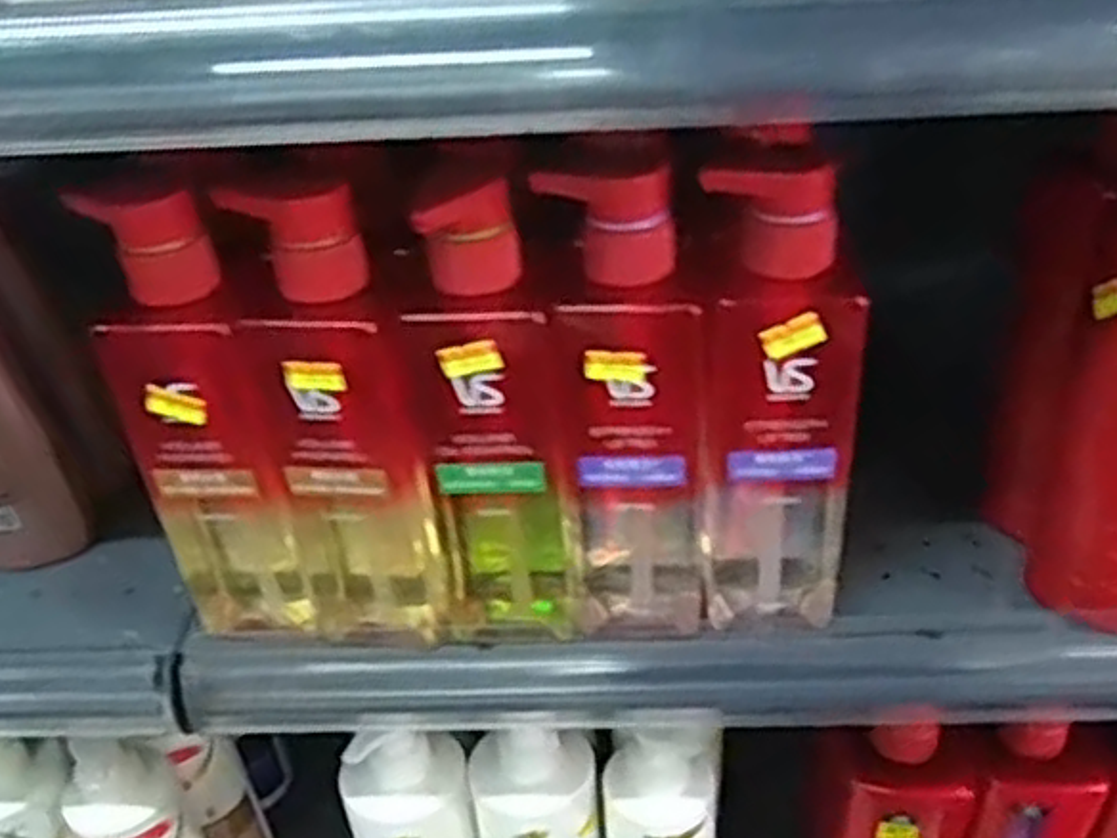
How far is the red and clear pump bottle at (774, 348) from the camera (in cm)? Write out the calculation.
Opposite edges: (780, 126), (792, 627)
Real size ≈ 21.2 cm
Apparent size = √((792 − 780)² + (627 − 126)²) = 501 px
Focal length ≈ 1120 px
Depth = focal length × real size ÷ apparent size = 1120 × 21.2 ÷ 501 = 47.4 cm
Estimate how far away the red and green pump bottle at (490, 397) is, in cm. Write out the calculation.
Opposite edges: (446, 162), (533, 639)
Real size ≈ 21.0 cm
Apparent size = √((533 − 446)² + (639 − 162)²) = 485 px
Depth = focal length × real size ÷ apparent size = 1120 × 21.0 ÷ 485 = 48.5 cm
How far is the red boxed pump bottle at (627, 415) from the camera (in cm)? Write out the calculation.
Opposite edges: (604, 136), (662, 635)
Real size ≈ 21.5 cm
Apparent size = √((662 − 604)² + (635 − 136)²) = 502 px
Depth = focal length × real size ÷ apparent size = 1120 × 21.5 ÷ 502 = 48.0 cm
